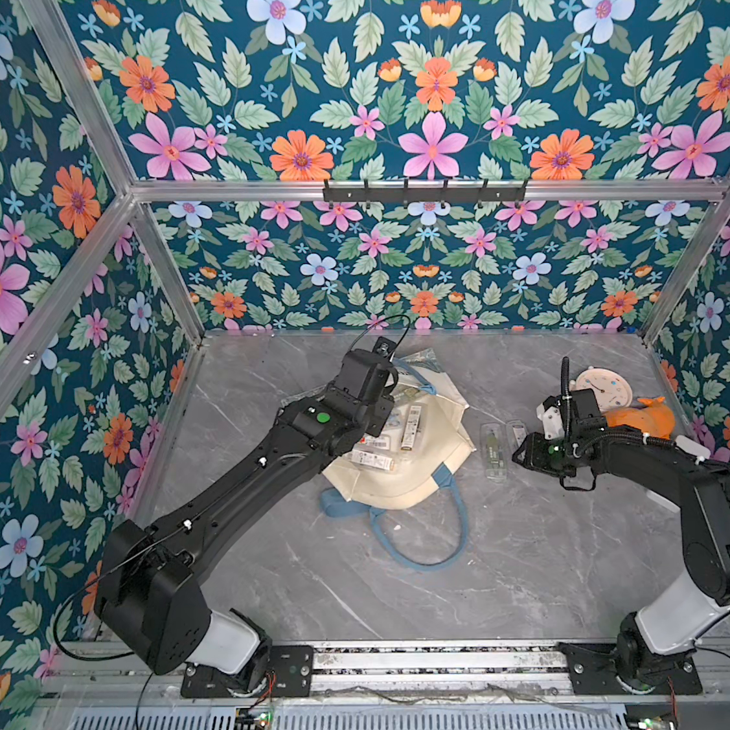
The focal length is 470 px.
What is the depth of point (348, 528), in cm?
91.2
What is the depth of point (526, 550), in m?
0.886
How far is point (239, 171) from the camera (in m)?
0.934
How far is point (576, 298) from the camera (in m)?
1.185
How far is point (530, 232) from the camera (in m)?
1.051
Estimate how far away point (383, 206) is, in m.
1.001
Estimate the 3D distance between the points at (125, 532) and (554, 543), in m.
0.729
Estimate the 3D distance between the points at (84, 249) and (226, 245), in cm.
29.7
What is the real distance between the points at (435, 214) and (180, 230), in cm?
55.9
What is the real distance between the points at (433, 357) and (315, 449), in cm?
53.9
